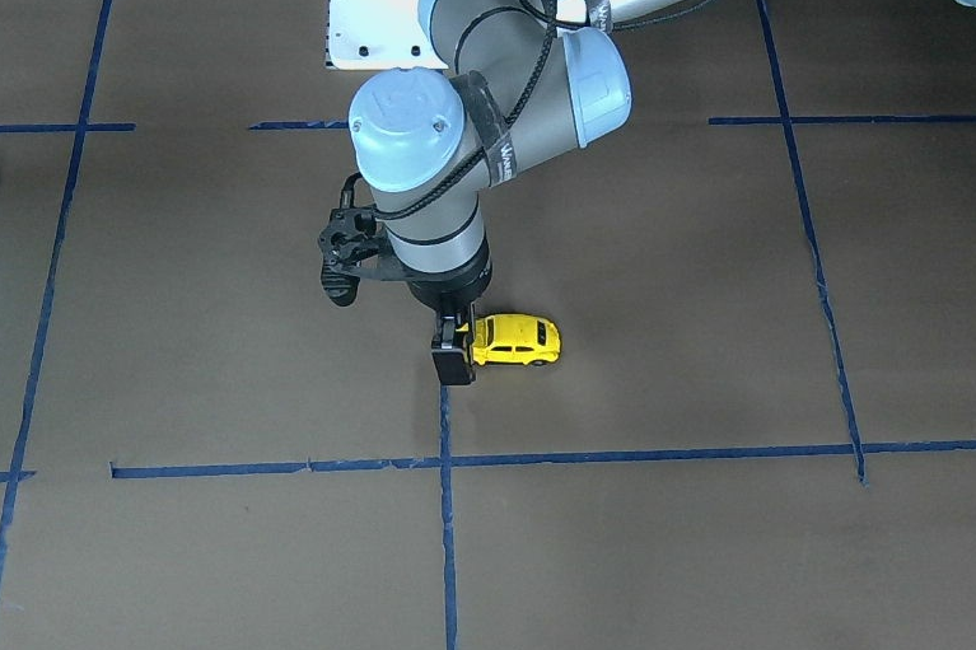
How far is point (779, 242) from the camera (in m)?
0.953
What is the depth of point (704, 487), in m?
0.836
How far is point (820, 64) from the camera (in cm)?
106.4
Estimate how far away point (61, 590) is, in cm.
77.3
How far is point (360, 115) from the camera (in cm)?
57.0
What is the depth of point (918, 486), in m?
0.846
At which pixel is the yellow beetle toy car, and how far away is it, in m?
(500, 338), 0.852 m
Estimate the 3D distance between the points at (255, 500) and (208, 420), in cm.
9.6
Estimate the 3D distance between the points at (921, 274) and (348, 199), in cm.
61.1
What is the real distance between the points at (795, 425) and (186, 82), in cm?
76.8
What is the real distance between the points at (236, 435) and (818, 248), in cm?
63.8
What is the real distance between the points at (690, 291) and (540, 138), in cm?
37.0
